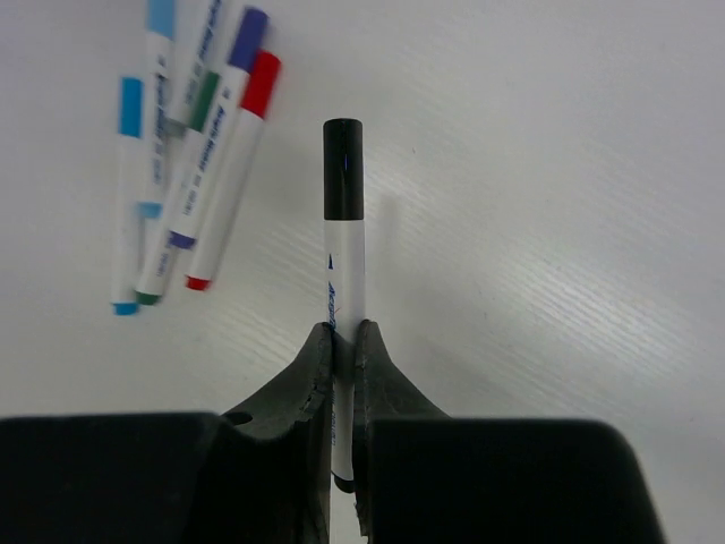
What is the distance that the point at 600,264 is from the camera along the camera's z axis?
0.660 ft

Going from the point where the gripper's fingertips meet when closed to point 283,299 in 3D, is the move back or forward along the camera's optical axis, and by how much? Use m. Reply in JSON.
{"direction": "forward", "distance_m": 0.072}

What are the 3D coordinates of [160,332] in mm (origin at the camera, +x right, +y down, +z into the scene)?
(-105, 30, 230)

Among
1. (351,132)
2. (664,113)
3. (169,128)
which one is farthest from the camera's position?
(169,128)

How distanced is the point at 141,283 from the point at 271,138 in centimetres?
9.8

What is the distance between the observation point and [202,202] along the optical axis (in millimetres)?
215

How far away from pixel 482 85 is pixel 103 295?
217mm

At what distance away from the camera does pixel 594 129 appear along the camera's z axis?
20.0cm

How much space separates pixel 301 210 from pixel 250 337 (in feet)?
0.223

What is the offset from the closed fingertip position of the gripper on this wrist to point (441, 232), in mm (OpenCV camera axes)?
(41, -39, 61)

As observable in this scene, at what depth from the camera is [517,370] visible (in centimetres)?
20.7

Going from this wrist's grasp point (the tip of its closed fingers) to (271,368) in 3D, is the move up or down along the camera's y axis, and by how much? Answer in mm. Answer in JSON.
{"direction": "down", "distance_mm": 27}

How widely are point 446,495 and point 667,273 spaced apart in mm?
212

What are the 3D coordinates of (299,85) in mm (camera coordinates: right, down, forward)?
(-32, -92, 217)

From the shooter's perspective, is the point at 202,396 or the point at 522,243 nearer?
the point at 522,243

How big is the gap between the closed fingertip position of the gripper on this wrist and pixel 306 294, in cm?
7.5

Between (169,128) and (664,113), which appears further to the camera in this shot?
(169,128)

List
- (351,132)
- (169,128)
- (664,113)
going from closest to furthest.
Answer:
(351,132) < (664,113) < (169,128)

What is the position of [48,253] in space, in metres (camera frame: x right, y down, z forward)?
(-0.170, -0.012, 0.237)

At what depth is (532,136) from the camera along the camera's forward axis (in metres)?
0.204

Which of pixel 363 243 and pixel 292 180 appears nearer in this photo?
pixel 363 243

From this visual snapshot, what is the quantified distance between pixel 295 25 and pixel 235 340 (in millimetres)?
158

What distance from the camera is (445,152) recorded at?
0.209m

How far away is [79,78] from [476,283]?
23.0 cm

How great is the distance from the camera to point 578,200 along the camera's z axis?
0.202 meters

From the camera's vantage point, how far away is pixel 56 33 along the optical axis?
0.767 ft

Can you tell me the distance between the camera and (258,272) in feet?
0.727
